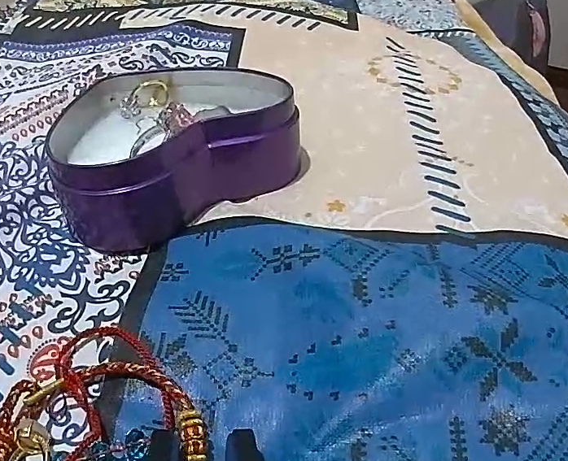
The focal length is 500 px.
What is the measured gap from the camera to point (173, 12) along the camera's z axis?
320 mm

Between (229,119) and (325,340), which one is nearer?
(325,340)

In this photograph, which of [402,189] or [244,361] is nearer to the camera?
[244,361]

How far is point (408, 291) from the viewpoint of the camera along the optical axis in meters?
0.138

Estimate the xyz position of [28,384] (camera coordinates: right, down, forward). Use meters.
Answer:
(-0.073, 0.043, 0.126)

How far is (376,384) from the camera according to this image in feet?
0.395

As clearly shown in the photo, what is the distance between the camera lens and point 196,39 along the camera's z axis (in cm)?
30.2

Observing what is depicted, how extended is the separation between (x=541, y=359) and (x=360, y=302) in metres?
0.053

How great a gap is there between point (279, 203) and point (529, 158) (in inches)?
4.67

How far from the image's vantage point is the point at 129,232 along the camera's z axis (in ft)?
0.546

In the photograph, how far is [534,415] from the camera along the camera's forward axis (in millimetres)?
107

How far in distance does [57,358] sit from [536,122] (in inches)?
9.85

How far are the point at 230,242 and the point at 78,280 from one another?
0.177ft

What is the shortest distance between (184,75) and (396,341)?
161 mm

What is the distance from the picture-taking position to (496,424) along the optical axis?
0.107 metres

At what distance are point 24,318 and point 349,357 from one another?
0.104m

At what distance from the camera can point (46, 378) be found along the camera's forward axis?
0.424 ft

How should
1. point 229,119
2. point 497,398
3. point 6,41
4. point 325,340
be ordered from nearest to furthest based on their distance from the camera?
point 497,398 → point 325,340 → point 229,119 → point 6,41

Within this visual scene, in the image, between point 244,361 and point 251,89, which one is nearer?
point 244,361

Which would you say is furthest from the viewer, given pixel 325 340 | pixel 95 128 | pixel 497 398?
pixel 95 128

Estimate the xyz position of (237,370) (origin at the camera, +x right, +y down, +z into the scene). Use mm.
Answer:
(-12, 37, 129)

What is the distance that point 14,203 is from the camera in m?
0.194

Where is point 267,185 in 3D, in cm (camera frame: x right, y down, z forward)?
(-0.6, -1.7, 19.5)
